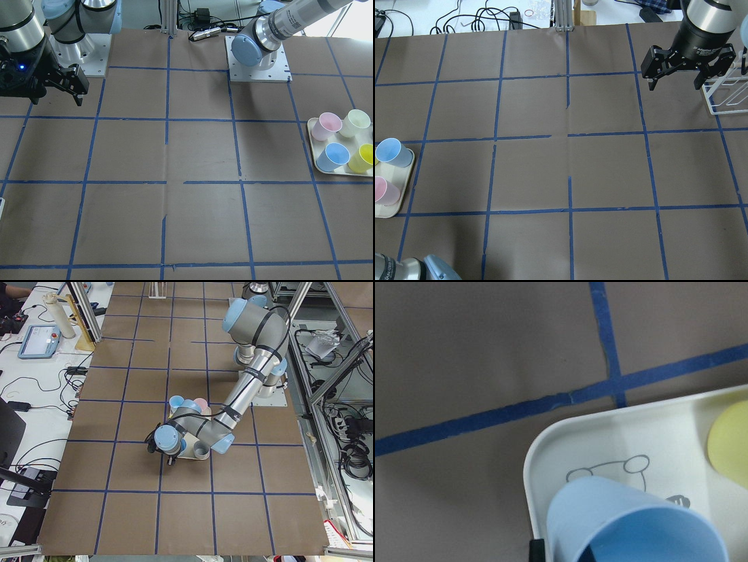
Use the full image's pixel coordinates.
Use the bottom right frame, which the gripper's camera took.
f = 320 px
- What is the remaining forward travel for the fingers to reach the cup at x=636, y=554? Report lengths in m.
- Looks like 0.026 m.
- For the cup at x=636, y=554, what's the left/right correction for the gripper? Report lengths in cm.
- 4.7 cm right to line up with the cup at x=636, y=554.
